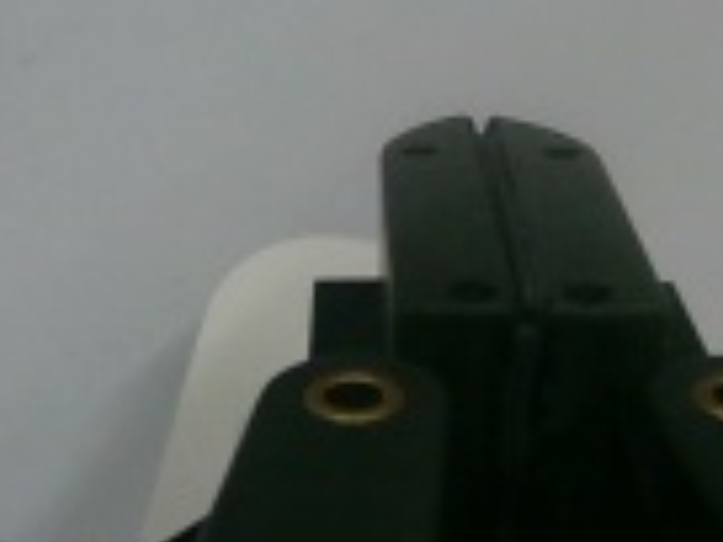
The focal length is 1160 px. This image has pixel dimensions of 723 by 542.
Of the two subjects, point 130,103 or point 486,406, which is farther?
point 130,103

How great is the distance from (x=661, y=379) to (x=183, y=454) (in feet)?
0.276

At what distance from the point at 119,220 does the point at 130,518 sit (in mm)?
54

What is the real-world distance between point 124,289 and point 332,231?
3.7cm

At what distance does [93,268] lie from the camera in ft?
0.643

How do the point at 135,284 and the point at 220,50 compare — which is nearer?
the point at 135,284

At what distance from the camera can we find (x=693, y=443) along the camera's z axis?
0.072 metres

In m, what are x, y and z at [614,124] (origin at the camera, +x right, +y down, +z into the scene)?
(0.047, -0.027, 0.215)

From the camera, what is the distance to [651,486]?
0.076m

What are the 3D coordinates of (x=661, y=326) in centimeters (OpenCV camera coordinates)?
(2.2, 0.4, 8.3)

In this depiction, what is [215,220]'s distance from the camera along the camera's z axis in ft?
0.661

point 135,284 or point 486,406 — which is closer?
point 486,406

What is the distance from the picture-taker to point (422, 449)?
0.072 metres

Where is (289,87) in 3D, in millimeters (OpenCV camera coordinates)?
(-13, -34, 217)

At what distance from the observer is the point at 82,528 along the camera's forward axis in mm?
172

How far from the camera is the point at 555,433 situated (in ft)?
0.276

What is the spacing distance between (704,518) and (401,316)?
2.7 cm

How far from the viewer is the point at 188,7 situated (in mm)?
227

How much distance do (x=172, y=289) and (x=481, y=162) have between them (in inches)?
3.82

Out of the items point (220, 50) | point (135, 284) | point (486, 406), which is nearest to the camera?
point (486, 406)

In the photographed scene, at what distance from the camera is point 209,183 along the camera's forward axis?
0.205m

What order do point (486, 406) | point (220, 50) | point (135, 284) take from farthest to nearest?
point (220, 50)
point (135, 284)
point (486, 406)
